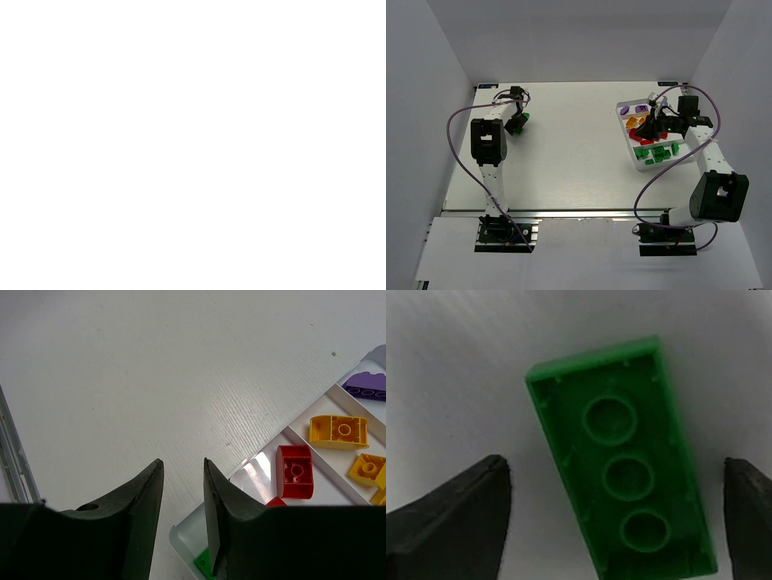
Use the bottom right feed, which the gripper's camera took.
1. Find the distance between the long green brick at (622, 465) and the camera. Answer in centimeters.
The long green brick at (622, 465) sits about 14.3 centimeters away.
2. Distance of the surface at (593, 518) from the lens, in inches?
Close to 6.0 inches.
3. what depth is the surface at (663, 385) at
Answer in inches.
The camera is 5.1 inches from the surface at (663, 385).
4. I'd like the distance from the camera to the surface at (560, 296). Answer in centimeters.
Roughly 13.7 centimeters.
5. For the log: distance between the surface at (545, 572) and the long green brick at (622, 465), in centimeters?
Roughly 5.0 centimeters in a straight line.
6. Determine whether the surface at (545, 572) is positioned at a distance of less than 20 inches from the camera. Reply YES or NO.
YES
